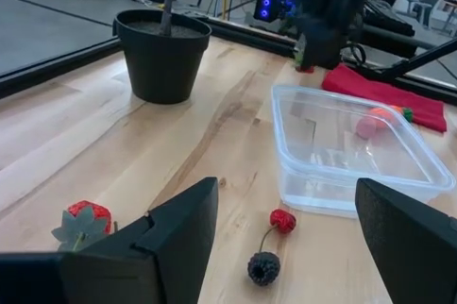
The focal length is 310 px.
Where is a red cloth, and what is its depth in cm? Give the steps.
Pixel: (345, 81)
Endpoints: (326, 74), (444, 118)
Size in the image = √((444 - 326)² + (118 - 74)²) = 126 px
Real size ≈ 24.5 cm
Distance = focal length × real size / size in the image = 310 × 24.5 / 126 = 60.3 cm
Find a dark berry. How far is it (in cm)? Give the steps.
Pixel: (264, 264)
Endpoints: (263, 252), (263, 285)
Size in the image = 285 - 252 = 33 px
Real size ≈ 2.3 cm
Distance = focal length × real size / size in the image = 310 × 2.3 / 33 = 21.6 cm
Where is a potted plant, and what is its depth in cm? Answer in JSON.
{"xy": [164, 38], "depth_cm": 35.3}
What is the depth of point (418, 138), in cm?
34.8
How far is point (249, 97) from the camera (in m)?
0.48
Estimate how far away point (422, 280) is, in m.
0.07
